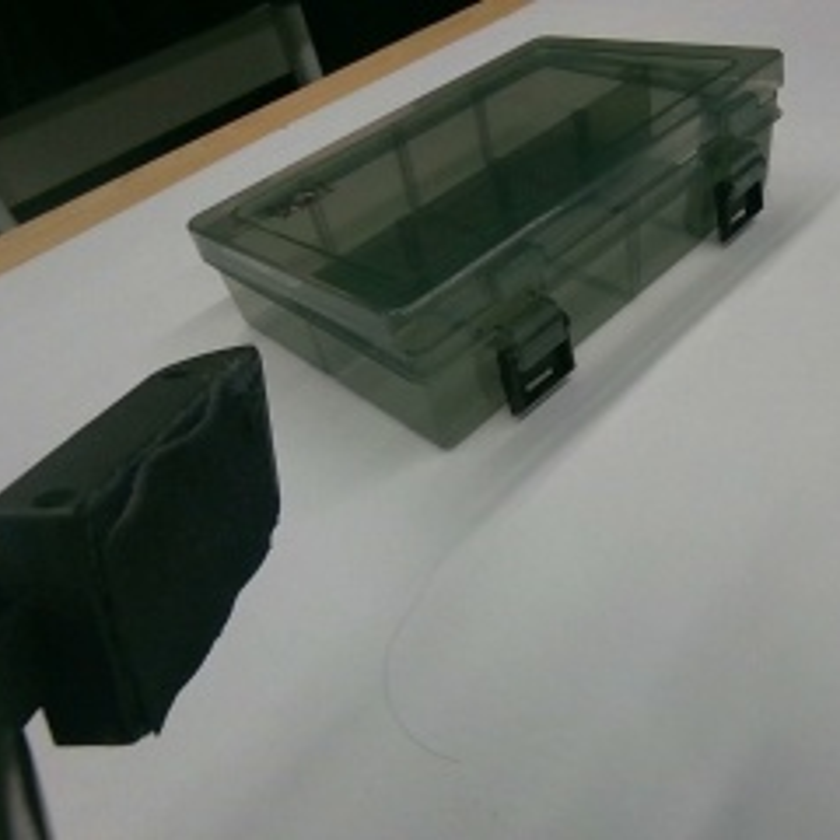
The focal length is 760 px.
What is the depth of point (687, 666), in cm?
17.9
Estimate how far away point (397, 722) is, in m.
0.18
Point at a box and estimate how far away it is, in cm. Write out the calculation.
Pixel: (446, 246)
Edge pixels: (294, 348), (775, 97)
Apparent size = √((775 - 294)² + (348 - 97)²) = 543 px
Actual size ≈ 20.7 cm
Distance from the camera = focal length · actual size / apparent size = 760 · 20.7 / 543 = 29.0 cm
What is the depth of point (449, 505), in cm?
22.5
